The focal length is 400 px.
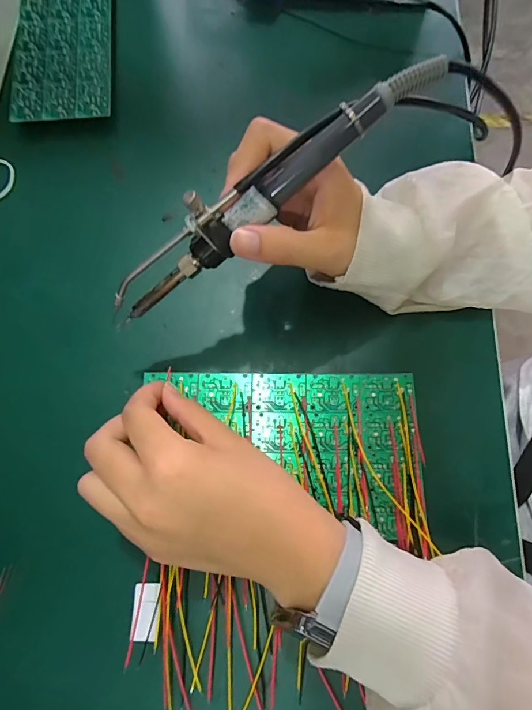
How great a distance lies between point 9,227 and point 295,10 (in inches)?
12.32

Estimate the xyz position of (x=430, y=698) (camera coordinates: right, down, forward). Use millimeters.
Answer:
(73, 153, 158)

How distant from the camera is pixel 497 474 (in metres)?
0.25

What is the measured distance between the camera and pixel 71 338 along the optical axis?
311mm

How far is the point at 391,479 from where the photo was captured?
0.23 m

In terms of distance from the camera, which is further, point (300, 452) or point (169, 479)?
point (300, 452)

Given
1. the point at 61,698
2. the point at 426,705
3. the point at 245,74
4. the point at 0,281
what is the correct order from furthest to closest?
the point at 245,74
the point at 0,281
the point at 61,698
the point at 426,705

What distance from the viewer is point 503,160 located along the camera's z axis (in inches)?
45.42

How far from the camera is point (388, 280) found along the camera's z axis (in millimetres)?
256

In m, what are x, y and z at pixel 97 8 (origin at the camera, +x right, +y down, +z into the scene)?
(-0.143, -0.292, 0.382)

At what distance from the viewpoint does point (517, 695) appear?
0.15 metres

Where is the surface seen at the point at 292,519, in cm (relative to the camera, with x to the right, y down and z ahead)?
(1.3, 8.1, 18.4)

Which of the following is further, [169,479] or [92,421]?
[92,421]

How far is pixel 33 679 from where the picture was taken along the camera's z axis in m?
0.22

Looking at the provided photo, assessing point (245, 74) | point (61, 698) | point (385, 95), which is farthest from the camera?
point (245, 74)

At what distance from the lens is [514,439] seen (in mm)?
336

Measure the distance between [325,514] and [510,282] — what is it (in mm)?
200

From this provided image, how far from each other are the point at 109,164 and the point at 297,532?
31.3 centimetres

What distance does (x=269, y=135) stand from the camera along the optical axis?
211 millimetres

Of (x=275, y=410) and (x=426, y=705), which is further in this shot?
(x=275, y=410)

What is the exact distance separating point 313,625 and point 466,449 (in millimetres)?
159

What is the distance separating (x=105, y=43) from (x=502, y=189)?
343 mm

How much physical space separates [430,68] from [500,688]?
10.66 inches
